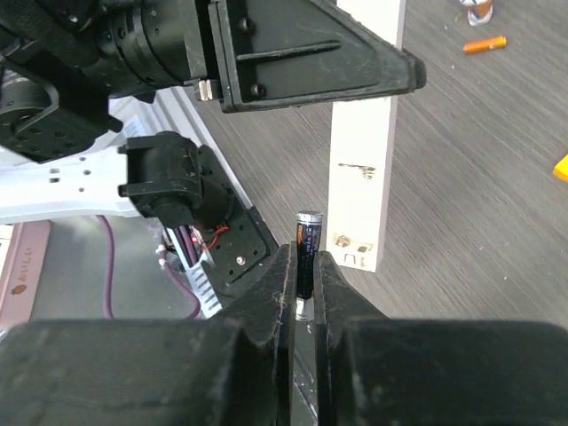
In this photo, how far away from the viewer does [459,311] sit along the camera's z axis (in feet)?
1.159

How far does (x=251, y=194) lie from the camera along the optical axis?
0.505 metres

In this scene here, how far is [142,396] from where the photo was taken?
3.1 centimetres

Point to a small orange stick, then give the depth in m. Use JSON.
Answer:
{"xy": [485, 44], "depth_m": 0.403}

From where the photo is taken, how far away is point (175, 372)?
0.105 ft

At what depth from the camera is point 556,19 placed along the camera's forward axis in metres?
0.380

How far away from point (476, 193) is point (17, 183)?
0.448 meters

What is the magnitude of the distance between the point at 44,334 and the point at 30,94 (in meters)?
0.269

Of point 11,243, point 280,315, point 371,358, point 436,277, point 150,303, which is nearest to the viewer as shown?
point 371,358

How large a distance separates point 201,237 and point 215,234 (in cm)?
2.4

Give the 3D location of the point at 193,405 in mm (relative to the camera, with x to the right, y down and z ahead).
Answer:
(-7, 15, 30)

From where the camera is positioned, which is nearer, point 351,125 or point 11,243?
point 351,125

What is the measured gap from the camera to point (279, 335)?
68mm

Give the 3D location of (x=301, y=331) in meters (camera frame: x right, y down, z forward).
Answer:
(0.020, 0.131, 0.423)

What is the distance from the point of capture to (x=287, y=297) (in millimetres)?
95

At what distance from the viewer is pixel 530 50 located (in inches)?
15.15

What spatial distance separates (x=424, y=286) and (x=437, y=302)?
2.0 centimetres

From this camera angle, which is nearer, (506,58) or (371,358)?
(371,358)
